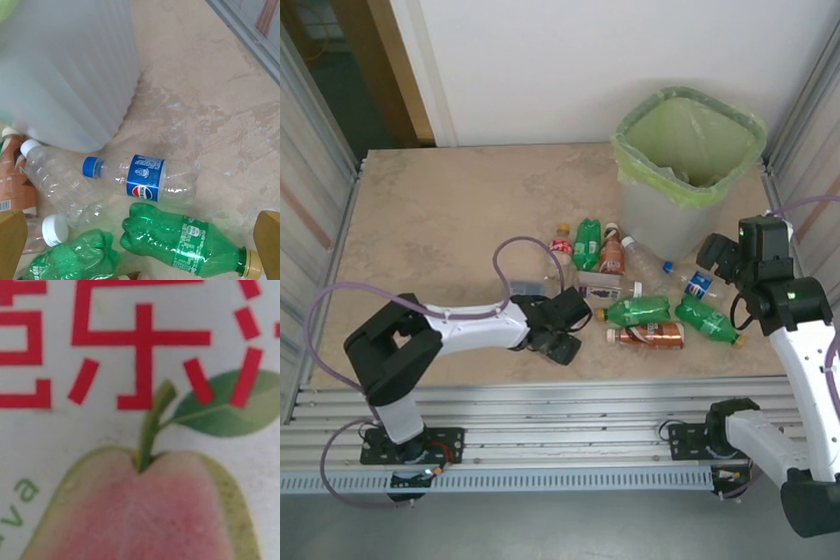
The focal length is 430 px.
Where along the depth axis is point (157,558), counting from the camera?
5.1 cm
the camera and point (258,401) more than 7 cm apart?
no
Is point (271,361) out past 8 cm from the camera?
no
